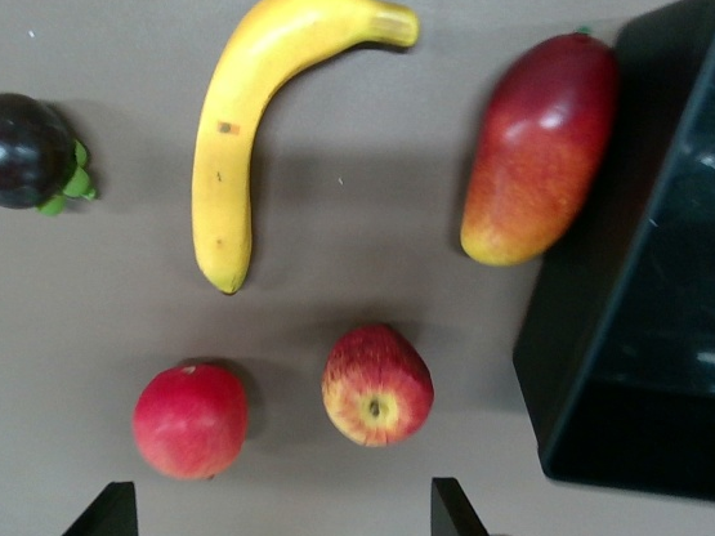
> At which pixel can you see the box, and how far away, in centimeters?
x=649, y=284, 32.0 cm
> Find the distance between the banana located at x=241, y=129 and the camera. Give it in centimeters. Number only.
26.0
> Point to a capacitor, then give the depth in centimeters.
no capacitor visible
